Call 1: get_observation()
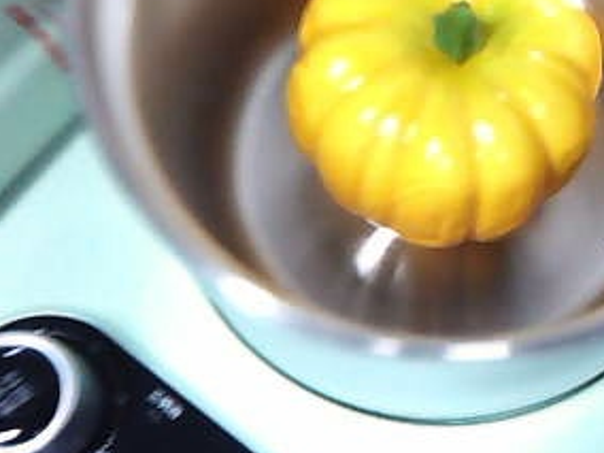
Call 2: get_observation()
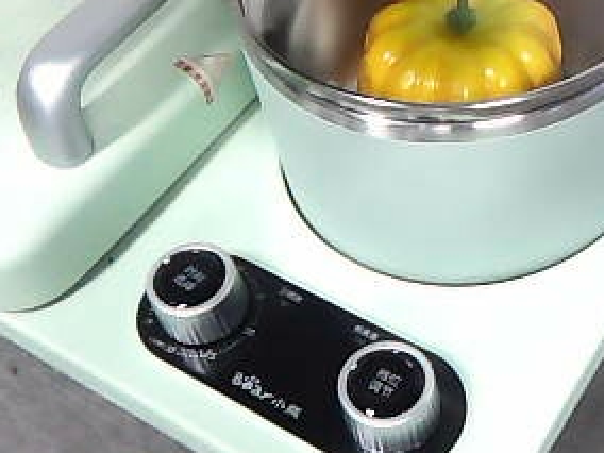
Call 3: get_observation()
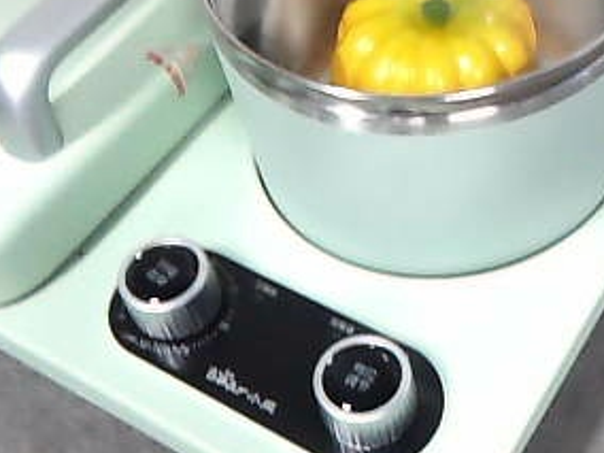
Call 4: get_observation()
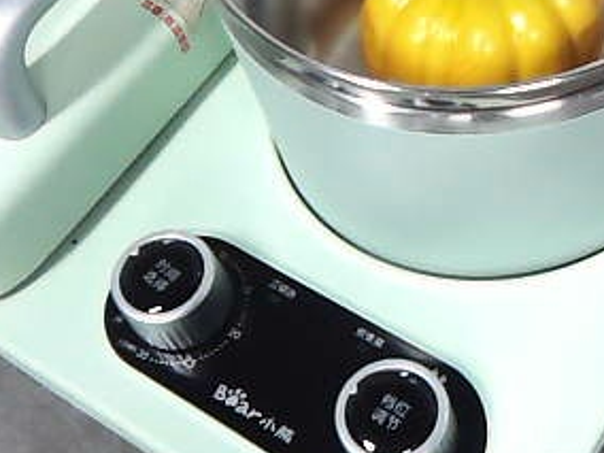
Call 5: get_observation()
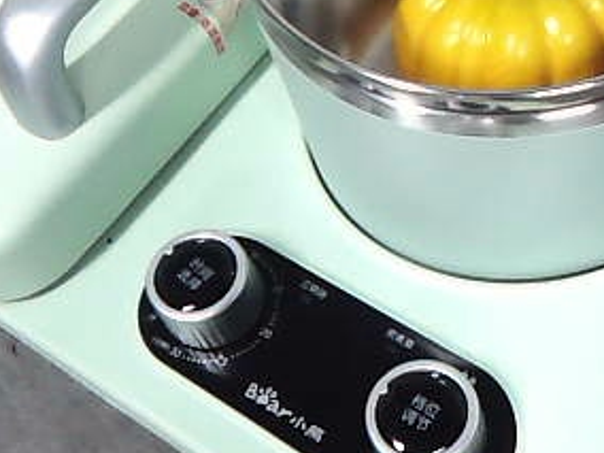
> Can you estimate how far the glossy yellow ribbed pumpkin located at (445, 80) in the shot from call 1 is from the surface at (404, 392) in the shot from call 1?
2.9 inches.
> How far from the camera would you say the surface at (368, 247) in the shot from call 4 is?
12.2 inches.
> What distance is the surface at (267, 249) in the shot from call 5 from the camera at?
12.8 inches.
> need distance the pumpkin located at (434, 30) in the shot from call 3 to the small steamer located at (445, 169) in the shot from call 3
3.0 inches.
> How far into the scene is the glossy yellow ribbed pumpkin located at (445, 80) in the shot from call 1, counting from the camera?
8.8 inches.
